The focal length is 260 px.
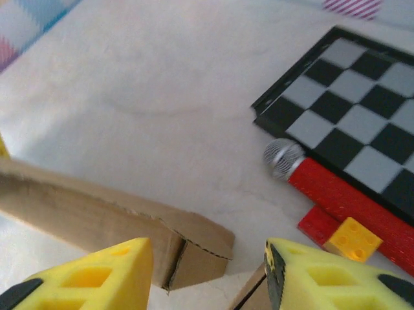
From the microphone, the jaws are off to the left as seen in the photo.
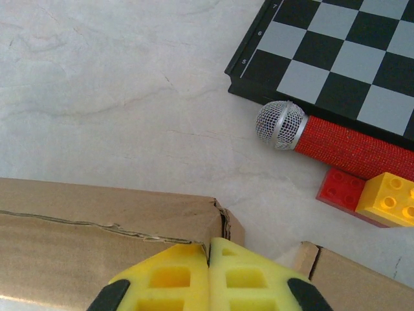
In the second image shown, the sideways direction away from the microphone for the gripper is left.
